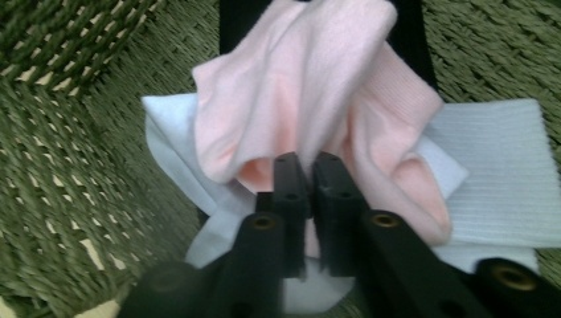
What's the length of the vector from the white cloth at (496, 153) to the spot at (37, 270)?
7.8in

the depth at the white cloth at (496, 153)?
5.4in

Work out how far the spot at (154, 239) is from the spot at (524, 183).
7.5in

